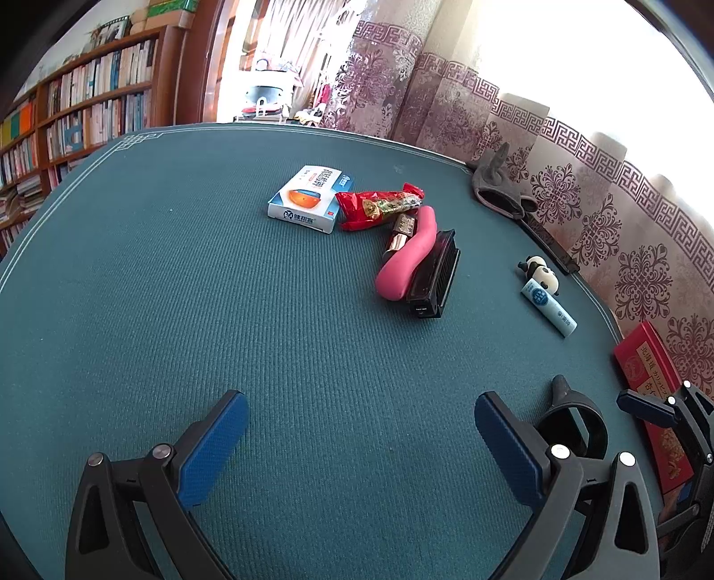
Input: camera to the spot at pixel (354,383) longer than camera to the spot at pixel (504,318)?
Output: no
Input: Of the spot at pixel (331,401) and the spot at pixel (176,170), which has the smaller depth? Use a full sentence.
Output: The spot at pixel (331,401) and the spot at pixel (176,170) differ in depth, and the closer of them is the spot at pixel (331,401).
Input: Does the spot at pixel (493,249) sit beyond the 20 inches mark from the camera?
Output: no
Input: what is distance of the spot at pixel (501,442) to the camera
I need it in inches. Use a full sentence.
Output: The camera sees the spot at pixel (501,442) at a depth of 3.2 inches.
Input: distance camera the spot at pixel (334,107)
I need it in inches. Use a full sentence.
Output: From the viewpoint of this photo, the spot at pixel (334,107) is 18.4 inches away.
Input: What's the length of the vector from the spot at pixel (504,318) to the spot at pixel (354,383) (inches)? Use a full sentence.
Output: Measured point to point, the spot at pixel (504,318) and the spot at pixel (354,383) are 5.7 inches apart.
